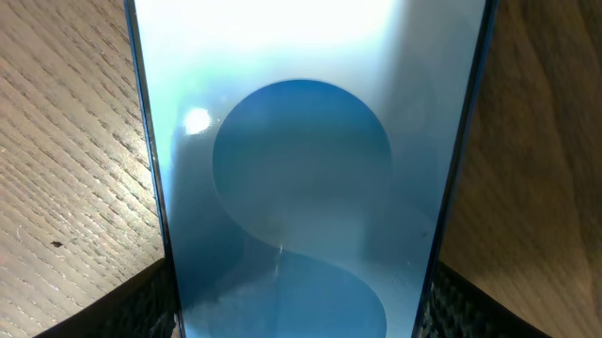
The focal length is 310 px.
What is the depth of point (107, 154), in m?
0.085
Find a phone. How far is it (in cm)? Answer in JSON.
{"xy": [308, 93], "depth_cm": 7.0}
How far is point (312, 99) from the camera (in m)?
0.071
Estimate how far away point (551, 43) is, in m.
0.073
